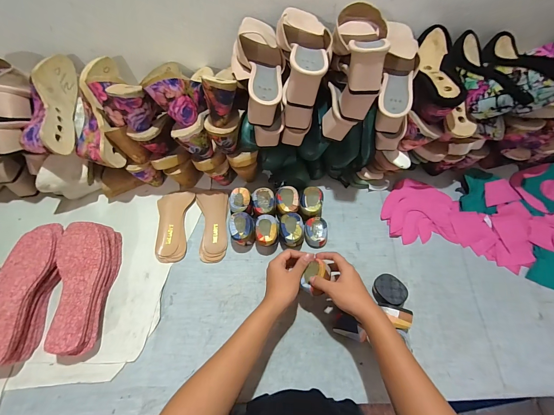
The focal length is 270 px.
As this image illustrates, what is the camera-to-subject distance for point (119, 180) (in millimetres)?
629

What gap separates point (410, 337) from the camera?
20.48 inches

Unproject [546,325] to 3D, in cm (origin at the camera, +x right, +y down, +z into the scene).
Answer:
(51.6, 22.5, 52.1)

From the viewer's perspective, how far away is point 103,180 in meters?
0.619

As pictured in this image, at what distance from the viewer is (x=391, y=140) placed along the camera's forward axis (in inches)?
21.42

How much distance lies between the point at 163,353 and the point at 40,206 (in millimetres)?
476

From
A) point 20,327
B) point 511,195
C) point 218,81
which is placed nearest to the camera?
point 218,81

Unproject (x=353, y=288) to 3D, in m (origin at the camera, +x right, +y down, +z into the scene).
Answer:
(0.118, 0.125, 0.419)

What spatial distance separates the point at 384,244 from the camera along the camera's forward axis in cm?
60.3

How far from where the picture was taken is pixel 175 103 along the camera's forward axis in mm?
469

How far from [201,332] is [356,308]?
0.301 metres

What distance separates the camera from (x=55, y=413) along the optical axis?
0.457 metres

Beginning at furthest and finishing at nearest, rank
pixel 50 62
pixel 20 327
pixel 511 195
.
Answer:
pixel 511 195, pixel 50 62, pixel 20 327

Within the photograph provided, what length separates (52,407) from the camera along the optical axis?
0.459 metres

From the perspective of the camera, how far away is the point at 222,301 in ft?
1.801

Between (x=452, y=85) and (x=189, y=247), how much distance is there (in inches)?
23.53

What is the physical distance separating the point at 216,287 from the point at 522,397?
572mm

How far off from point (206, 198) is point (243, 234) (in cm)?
15.4

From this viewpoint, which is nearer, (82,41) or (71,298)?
(71,298)

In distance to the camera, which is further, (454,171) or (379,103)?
(454,171)

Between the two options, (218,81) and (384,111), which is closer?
(218,81)

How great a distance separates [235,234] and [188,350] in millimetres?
231

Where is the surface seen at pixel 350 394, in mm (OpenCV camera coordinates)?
(127, 323, 471)
